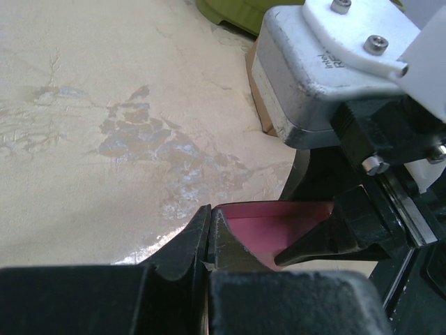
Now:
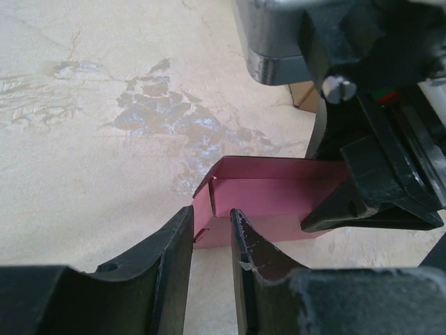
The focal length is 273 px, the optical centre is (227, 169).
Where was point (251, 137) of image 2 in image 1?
[227, 162]
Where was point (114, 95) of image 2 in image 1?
[97, 122]
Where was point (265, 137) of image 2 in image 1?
[239, 161]
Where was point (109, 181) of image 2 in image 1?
[97, 208]
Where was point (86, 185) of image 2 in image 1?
[74, 214]
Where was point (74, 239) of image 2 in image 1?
hidden
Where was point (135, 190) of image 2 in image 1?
[123, 217]
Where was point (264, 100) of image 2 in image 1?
[237, 127]
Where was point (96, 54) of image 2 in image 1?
[76, 80]
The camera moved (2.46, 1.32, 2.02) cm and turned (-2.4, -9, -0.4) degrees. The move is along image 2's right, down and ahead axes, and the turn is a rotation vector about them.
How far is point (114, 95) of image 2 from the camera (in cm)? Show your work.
In image 1: (97, 122)
Lens distortion: small
With the camera's turn undone = (97, 122) rotated by (2.4, 9, 0.4) degrees = (146, 113)
Disparity in x = 146 - 114 = 32 px
Pixels from centre = 146 - 227 = -81 px
Depth = (focal length * move right - pixels from centre * move ahead) / disparity = (273 * 2.46 - (-81) * 2.02) / 32 = (671.58 - (-163.62)) / 32 = 835.2 / 32 = 26.1 cm
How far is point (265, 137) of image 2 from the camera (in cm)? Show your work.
In image 1: (239, 161)
Lens distortion: small
With the camera's turn undone = (239, 161) rotated by (2.4, 9, 0.4) degrees = (283, 149)
Disparity in x = 283 - 265 = 18 px
Pixels from centre = 283 - 227 = 56 px
Depth = (focal length * move right - pixels from centre * move ahead) / disparity = (273 * 2.46 - 56 * 2.02) / 18 = (671.58 - 113.12) / 18 = 558.46 / 18 = 31.0 cm
